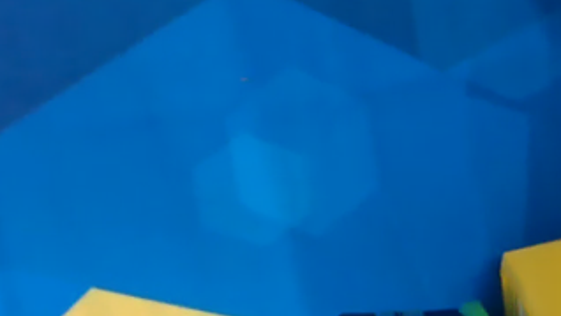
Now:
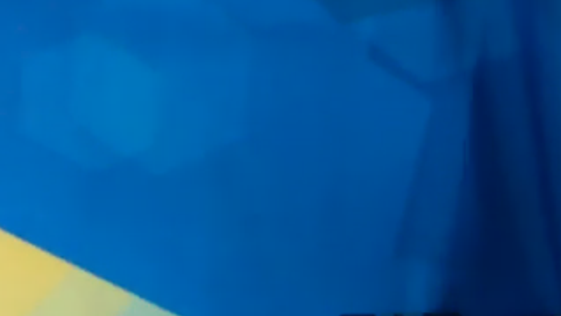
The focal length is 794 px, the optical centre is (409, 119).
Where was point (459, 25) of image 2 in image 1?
out of view
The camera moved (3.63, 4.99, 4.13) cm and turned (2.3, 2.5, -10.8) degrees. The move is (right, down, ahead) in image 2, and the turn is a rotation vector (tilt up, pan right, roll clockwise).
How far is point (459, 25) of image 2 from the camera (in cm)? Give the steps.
Match in image 1: out of view, so can't triangulate
Depth by eye ≈ 28.2 cm
